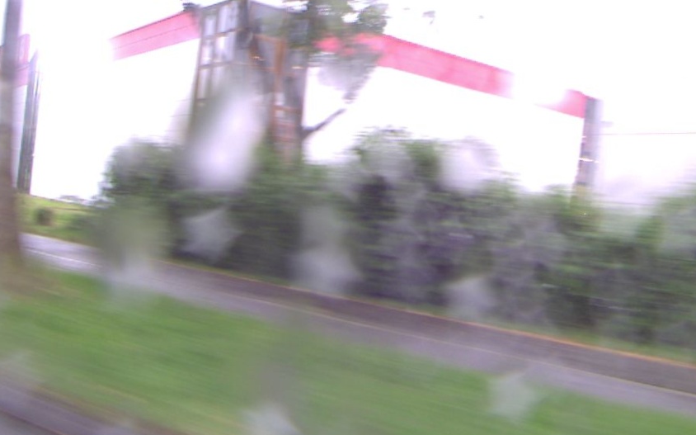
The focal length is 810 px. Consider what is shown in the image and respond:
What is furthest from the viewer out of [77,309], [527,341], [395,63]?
[395,63]

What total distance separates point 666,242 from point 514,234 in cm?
250

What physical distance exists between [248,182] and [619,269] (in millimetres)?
7977

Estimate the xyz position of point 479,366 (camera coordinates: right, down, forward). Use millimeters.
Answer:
(1456, 1572, 8791)

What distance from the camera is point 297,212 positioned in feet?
52.1

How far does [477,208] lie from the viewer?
1371 cm

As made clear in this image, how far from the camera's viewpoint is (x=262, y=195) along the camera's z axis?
16.4 m

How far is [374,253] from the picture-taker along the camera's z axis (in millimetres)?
14353

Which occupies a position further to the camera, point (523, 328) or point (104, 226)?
point (104, 226)

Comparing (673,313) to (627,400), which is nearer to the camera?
(627,400)

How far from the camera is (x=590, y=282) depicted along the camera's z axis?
12606 mm

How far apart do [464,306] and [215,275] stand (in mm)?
5363

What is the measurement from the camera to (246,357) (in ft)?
24.4

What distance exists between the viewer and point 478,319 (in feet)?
41.5

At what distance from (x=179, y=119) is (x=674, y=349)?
27.8 m

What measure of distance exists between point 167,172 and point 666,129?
15.6m

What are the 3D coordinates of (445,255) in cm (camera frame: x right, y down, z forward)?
(171, 63, 1399)

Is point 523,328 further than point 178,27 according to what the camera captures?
No

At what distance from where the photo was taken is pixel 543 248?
1268 centimetres

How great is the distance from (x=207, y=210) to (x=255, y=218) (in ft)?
5.79

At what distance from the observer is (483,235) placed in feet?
42.8

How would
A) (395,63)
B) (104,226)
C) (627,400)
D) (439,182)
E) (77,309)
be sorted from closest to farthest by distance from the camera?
(627,400) → (77,309) → (439,182) → (104,226) → (395,63)

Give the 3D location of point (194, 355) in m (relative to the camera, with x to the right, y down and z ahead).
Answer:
(-1.33, 1.16, 7.22)
